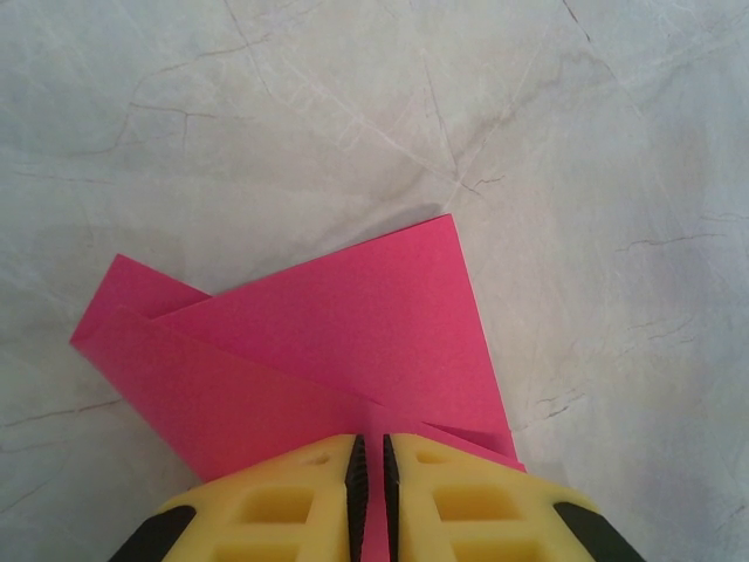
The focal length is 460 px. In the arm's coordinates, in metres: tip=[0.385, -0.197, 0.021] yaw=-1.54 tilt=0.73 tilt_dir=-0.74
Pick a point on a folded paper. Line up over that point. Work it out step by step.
Folded paper: pixel (338, 341)
Where the gripper would land: (370, 455)
Offset right in the picture ≈ -0.007 m
Offset up in the picture ≈ 0.023 m
Picture right, in the arm's axes = (cos(yaw), sin(yaw)) = (cos(-1.54), sin(-1.54)) = (0.031, -1.000)
Picture up, in the arm's axes = (-sin(yaw), cos(yaw)) = (1.000, 0.031)
Move = offset right * picture right + offset up * picture up = -0.007 * (0.031, -1.000) + 0.023 * (1.000, 0.031) = (0.023, 0.008) m
New position = tip + move = (0.385, -0.197) + (0.023, 0.008) = (0.408, -0.189) m
Distance to move = sqrt(0.023^2 + 0.008^2) = 0.024 m
Lined up already (within 0.02 m)? 0.024 >= 0.02, so no
